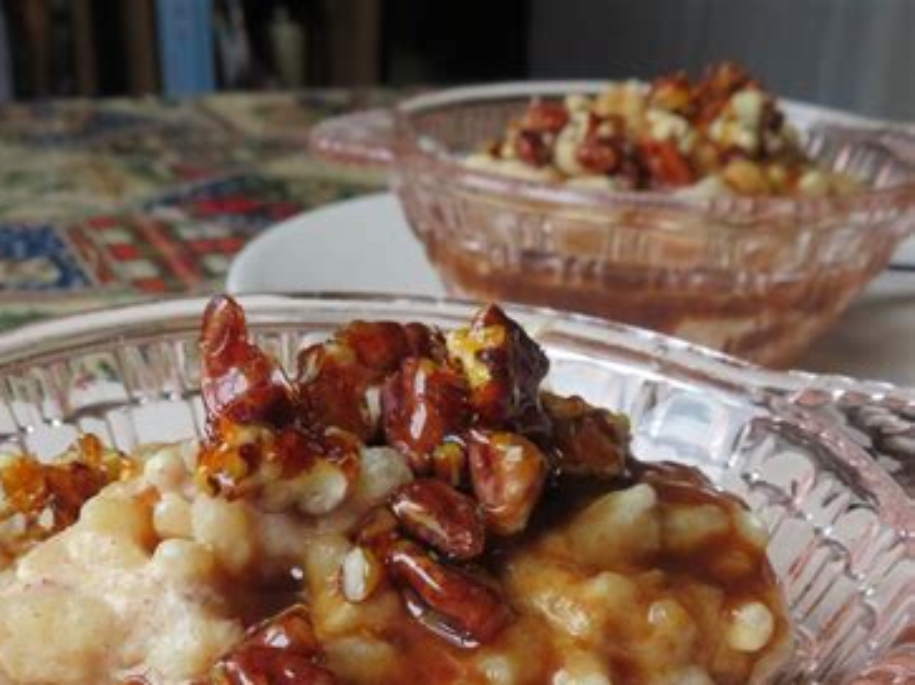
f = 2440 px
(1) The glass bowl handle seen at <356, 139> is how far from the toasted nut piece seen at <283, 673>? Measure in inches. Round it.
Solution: 11
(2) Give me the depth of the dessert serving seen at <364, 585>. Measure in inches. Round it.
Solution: 11
